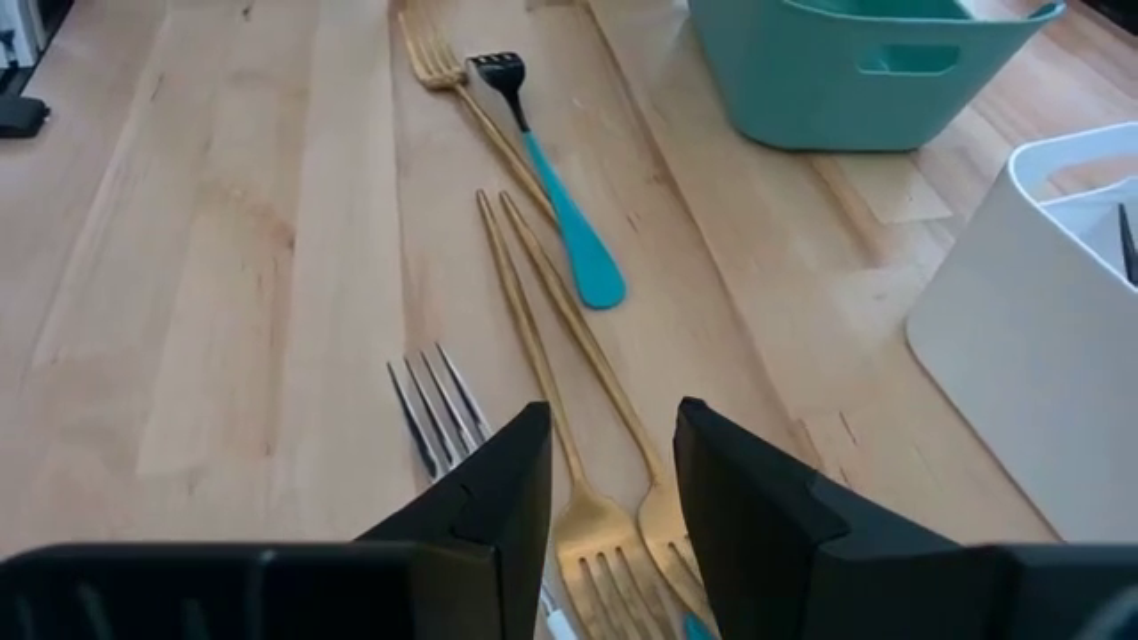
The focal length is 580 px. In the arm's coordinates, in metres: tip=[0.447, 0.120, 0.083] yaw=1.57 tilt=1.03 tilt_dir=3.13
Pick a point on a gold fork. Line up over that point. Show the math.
Gold fork: pixel (598, 548)
Spot straight below the gripper: (591, 561)
Offset right in the image: about 0.003 m
Offset up in the image: about 0.004 m
Image right, in the arm's axes = (cos(yaw), sin(yaw)) = (cos(1.57), sin(1.57)) = (0.001, 1.000)
Image up, in the arm's axes = (-sin(yaw), cos(yaw)) = (-1.000, 0.001)
Move = offset right * image right + offset up * image up = 0.003 * (0.001, 1.000) + 0.004 * (-1.000, 0.001) = (-0.004, 0.003) m
New position = tip + move = (0.447, 0.120) + (-0.004, 0.003) = (0.443, 0.123) m
Distance to move = sqrt((-0.004)^2 + 0.003^2) = 0.005 m
Lined up before the move (within 0.02 m)? 0.005 < 0.02, so yes
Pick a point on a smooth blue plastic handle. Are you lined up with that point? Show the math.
Smooth blue plastic handle: pixel (598, 278)
Spot straight below the gripper: (591, 561)
Offset right in the image: about 0.006 m
Offset up in the image: about 0.117 m
Image right, in the arm's axes = (cos(yaw), sin(yaw)) = (cos(1.57), sin(1.57)) = (0.001, 1.000)
Image up, in the arm's axes = (-sin(yaw), cos(yaw)) = (-1.000, 0.001)
Move = offset right * image right + offset up * image up = 0.006 * (0.001, 1.000) + 0.117 * (-1.000, 0.001) = (-0.117, 0.006) m
New position = tip + move = (0.447, 0.120) + (-0.117, 0.006) = (0.330, 0.126) m
Distance to move = sqrt((-0.117)^2 + 0.006^2) = 0.117 m
Lined up (within 0.02 m)? 0.117 >= 0.02, so no
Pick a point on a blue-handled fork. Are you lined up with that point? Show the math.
Blue-handled fork: pixel (500, 68)
Spot straight below the gripper: (591, 561)
Offset right in the image: about -0.045 m
Offset up in the image: about 0.250 m
Image right, in the arm's axes = (cos(yaw), sin(yaw)) = (cos(1.57), sin(1.57)) = (0.001, 1.000)
Image up, in the arm's axes = (-sin(yaw), cos(yaw)) = (-1.000, 0.001)
Move = offset right * image right + offset up * image up = -0.045 * (0.001, 1.000) + 0.250 * (-1.000, 0.001) = (-0.250, -0.045) m
New position = tip + move = (0.447, 0.120) + (-0.250, -0.045) = (0.197, 0.075) m
Distance to move = sqrt((-0.250)^2 + (-0.045)^2) = 0.254 m
Lined up (within 0.02 m)? 0.254 >= 0.02, so no
